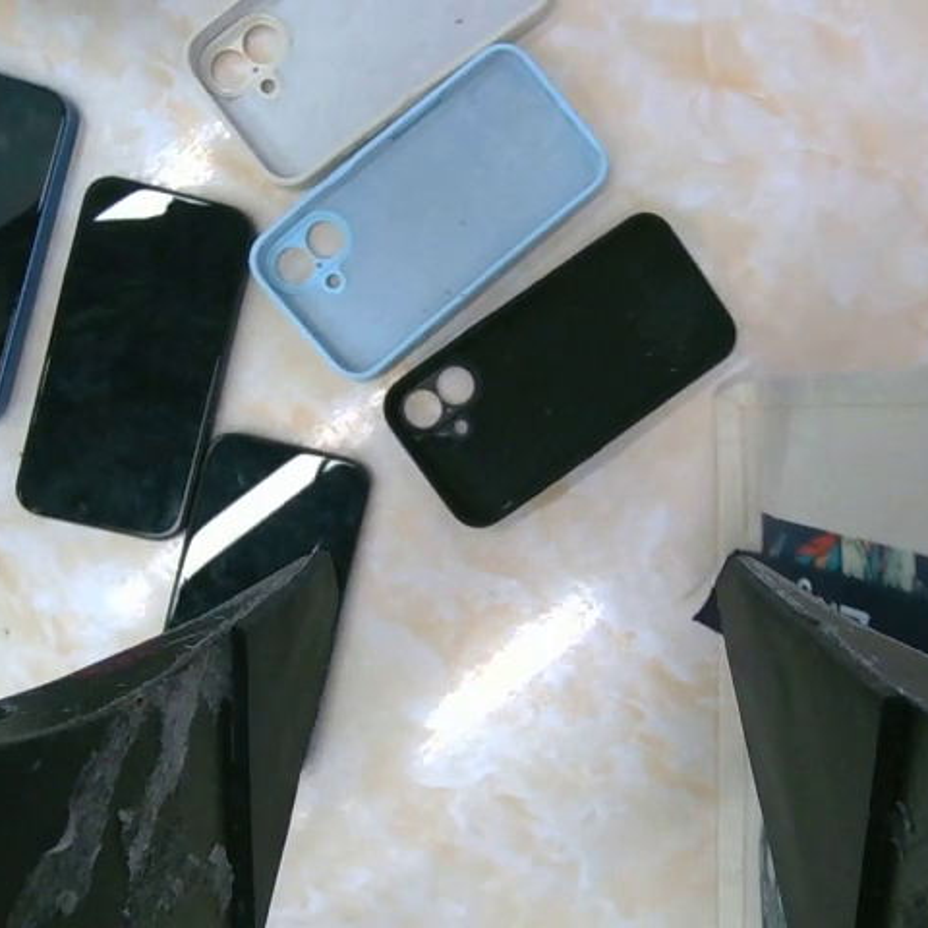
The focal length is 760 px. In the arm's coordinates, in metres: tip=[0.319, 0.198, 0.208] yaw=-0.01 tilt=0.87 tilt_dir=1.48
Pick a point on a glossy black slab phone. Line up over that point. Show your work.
Glossy black slab phone: pixel (2, 130)
Where the gripper would land: (490, 511)
Offset right in the image ≈ -0.205 m
Offset up in the image ≈ 0.158 m
Image right, in the arm's axes = (cos(yaw), sin(yaw)) = (cos(-0.01), sin(-0.01)) = (1.000, -0.010)
Image up, in the arm's axes = (-sin(yaw), cos(yaw)) = (0.010, 1.000)
Move = offset right × image right + offset up × image up = -0.205 × (1.000, -0.010) + 0.158 × (0.010, 1.000) = (-0.203, 0.160) m
Target = tip + move = (0.319, 0.198) + (-0.203, 0.160) = (0.116, 0.358) m
Length of the move = √((-0.203)² + 0.160²) = 0.258 m
Lined up before the move (within 0.02 m)? 0.258 ≥ 0.02, so no
